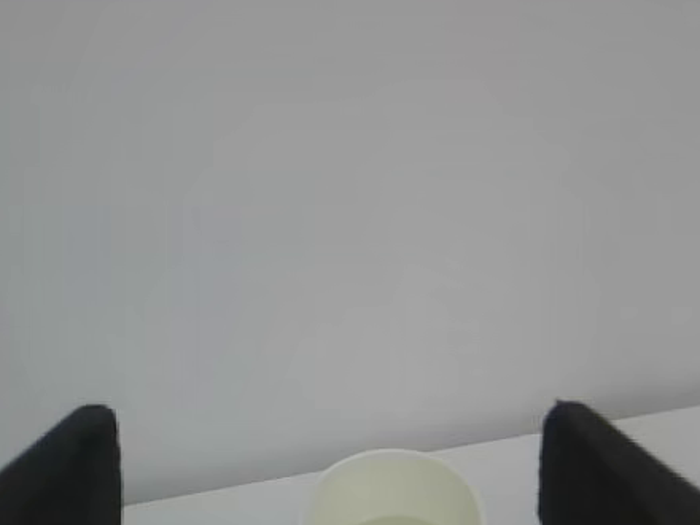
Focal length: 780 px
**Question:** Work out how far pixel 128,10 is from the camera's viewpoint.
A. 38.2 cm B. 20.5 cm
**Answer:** A

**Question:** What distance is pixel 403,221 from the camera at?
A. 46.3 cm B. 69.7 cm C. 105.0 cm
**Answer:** A

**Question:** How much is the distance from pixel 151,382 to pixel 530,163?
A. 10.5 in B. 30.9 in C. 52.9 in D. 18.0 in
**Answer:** A

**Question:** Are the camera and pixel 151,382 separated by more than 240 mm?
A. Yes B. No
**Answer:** A

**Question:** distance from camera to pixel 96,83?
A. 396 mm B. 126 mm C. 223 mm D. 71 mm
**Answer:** A

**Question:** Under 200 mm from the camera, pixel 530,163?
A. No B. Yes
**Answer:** A

